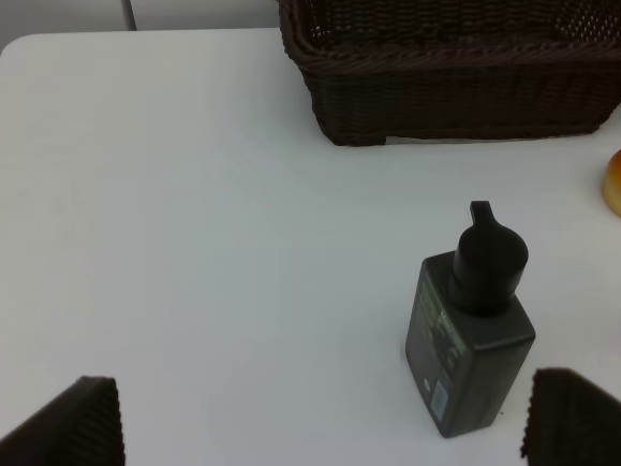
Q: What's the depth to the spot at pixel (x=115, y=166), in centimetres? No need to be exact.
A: 53
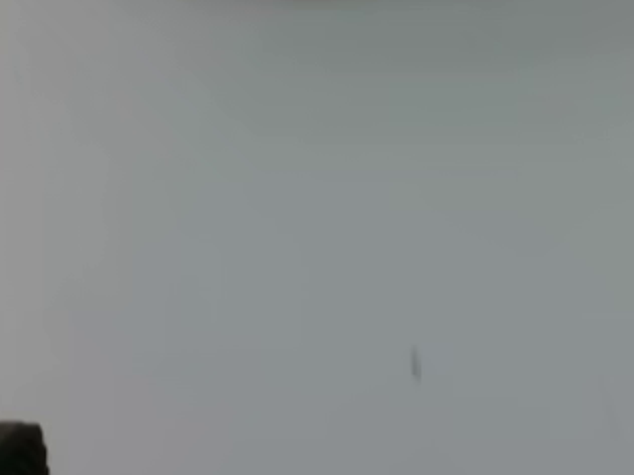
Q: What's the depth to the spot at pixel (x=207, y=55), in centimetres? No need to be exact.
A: 52
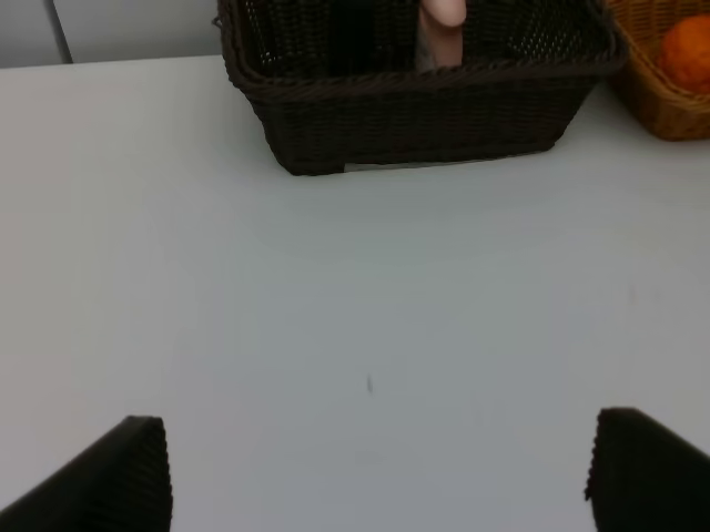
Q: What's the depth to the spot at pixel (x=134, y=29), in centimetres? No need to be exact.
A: 67
